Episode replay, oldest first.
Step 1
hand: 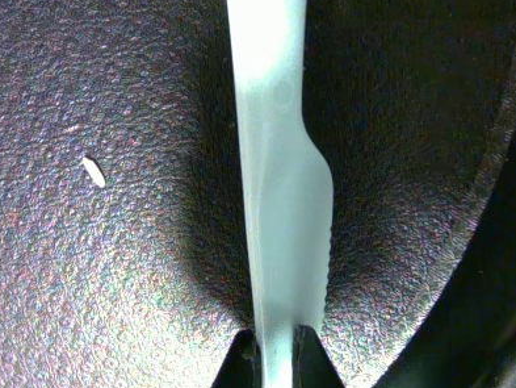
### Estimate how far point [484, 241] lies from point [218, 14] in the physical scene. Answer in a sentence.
The distance from point [218, 14] to point [484, 241] is 0.074 m.

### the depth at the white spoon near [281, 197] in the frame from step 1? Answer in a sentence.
From the lens, the white spoon near [281, 197] in the frame from step 1 is about 0.092 m away.

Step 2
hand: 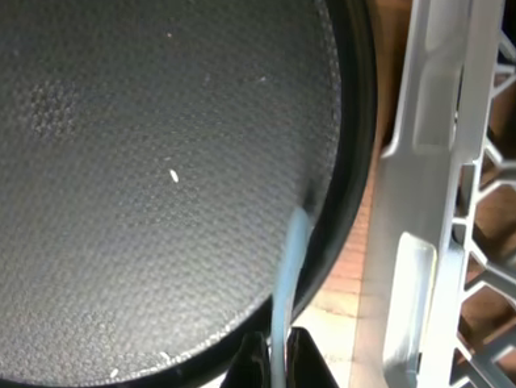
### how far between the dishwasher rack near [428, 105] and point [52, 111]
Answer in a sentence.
The distance of the dishwasher rack near [428, 105] from point [52, 111] is about 0.198 m.

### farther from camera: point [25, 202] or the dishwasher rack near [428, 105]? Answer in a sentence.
Of the pair point [25, 202] and the dishwasher rack near [428, 105], the one farther out is point [25, 202].

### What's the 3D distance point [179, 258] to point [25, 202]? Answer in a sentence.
In the real scene, point [179, 258] and point [25, 202] are separated by 0.094 m, point to point.

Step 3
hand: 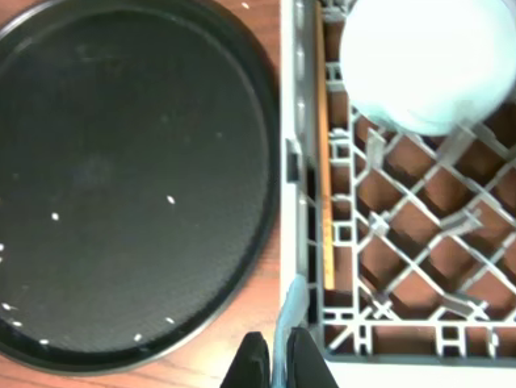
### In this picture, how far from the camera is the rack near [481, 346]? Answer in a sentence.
From the lens, the rack near [481, 346] is about 0.300 m away.

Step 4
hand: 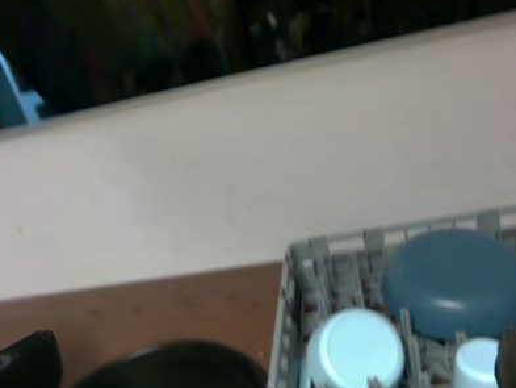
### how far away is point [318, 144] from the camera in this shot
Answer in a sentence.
Looking through the camera, point [318, 144] is about 0.780 m away.

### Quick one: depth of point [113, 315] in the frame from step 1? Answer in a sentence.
The estimated depth of point [113, 315] in the frame from step 1 from the camera is 0.103 m.

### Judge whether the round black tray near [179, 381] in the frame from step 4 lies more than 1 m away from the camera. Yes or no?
No.

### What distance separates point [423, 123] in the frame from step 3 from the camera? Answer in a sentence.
In camera coordinates, point [423, 123] in the frame from step 3 has a depth of 0.270 m.

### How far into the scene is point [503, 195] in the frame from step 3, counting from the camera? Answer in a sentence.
The depth at point [503, 195] in the frame from step 3 is 0.320 m.

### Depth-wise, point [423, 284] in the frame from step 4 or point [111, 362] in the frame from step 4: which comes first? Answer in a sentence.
For point [423, 284] in the frame from step 4 versus point [111, 362] in the frame from step 4, closer to the camera is point [423, 284] in the frame from step 4.

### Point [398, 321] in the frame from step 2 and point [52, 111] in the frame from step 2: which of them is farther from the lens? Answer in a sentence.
Comparing how far point [398, 321] in the frame from step 2 and point [52, 111] in the frame from step 2 are from the camera, the farther is point [52, 111] in the frame from step 2.

